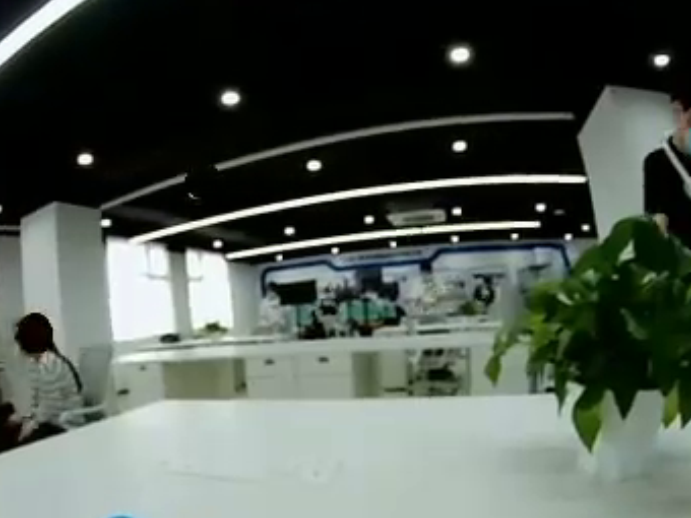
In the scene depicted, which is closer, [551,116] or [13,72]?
[13,72]

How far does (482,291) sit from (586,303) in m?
5.004

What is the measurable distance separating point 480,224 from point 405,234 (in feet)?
3.312

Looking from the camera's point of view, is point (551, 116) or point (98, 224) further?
point (98, 224)

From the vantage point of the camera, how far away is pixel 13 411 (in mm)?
2029

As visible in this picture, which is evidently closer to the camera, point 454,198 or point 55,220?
point 55,220

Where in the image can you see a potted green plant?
(631, 332)

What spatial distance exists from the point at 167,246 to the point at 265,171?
174.0 centimetres

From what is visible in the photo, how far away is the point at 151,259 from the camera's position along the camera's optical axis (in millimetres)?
5148

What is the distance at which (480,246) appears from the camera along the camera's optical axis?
17.666 ft

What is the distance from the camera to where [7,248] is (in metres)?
3.752

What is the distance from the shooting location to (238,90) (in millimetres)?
2785

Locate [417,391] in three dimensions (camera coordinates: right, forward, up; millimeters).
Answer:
(827, 4520, -1396)

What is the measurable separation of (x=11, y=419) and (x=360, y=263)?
176.13 inches

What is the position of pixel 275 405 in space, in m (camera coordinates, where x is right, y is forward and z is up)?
(-0.188, 1.117, -0.401)

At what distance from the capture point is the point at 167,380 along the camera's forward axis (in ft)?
10.088

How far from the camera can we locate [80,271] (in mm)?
3738

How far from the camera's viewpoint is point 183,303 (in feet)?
17.261
